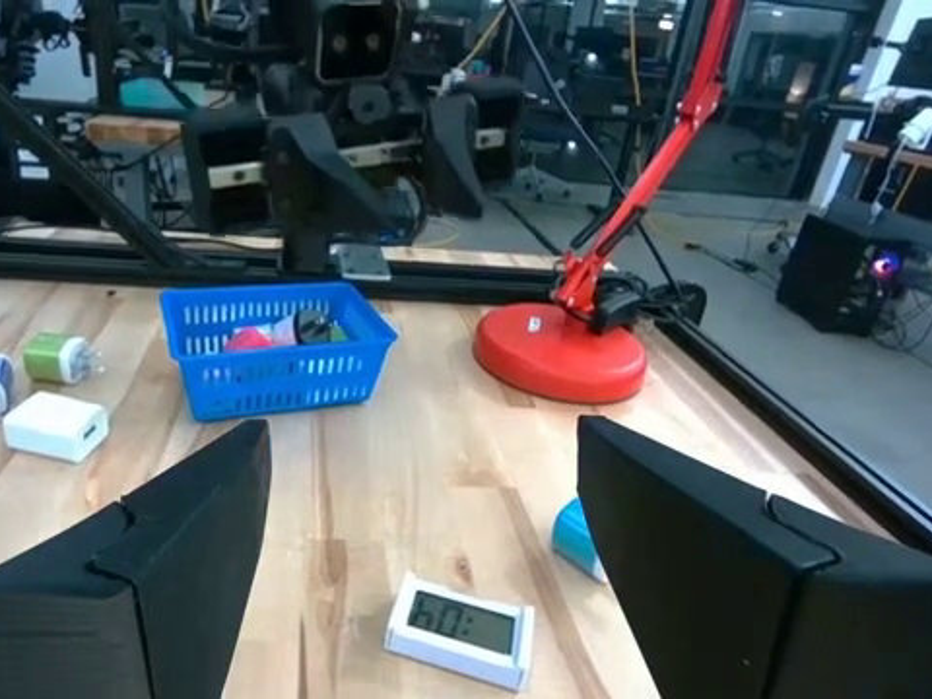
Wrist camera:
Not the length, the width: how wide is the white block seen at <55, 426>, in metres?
Close to 0.037 m.

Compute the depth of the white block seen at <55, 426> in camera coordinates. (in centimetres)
That's 37.5 cm.

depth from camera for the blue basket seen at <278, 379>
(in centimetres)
The camera is 42.4 cm from the blue basket seen at <278, 379>.

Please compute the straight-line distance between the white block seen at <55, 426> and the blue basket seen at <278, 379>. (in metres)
Roughly 0.138 m.

